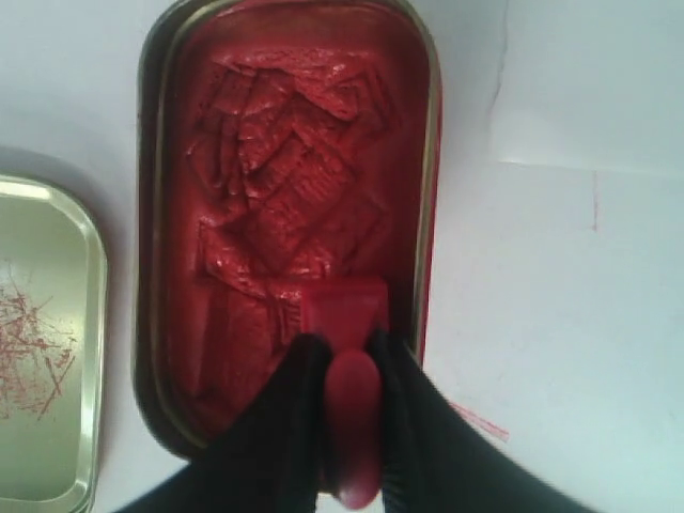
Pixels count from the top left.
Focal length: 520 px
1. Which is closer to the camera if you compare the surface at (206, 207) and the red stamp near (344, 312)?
The red stamp near (344, 312).
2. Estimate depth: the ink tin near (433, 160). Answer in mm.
160 mm.
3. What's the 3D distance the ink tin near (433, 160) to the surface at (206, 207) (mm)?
71 mm.
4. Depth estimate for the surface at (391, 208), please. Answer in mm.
163 mm.
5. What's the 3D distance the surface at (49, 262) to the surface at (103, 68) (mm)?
65 mm.
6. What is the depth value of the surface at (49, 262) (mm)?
175 mm.
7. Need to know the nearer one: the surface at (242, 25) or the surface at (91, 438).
The surface at (242, 25).
